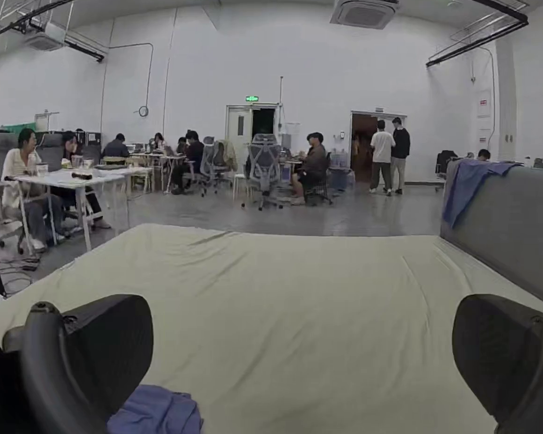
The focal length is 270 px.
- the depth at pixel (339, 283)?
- It's roughly 1070 millimetres from the lens.
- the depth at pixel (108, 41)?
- It's roughly 6687 millimetres from the lens.
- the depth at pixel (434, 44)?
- It's roughly 5863 millimetres from the lens.
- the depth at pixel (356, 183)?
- It's roughly 7313 millimetres from the lens.
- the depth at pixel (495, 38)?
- It's roughly 3275 millimetres from the lens.
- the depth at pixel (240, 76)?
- It's roughly 6805 millimetres from the lens.
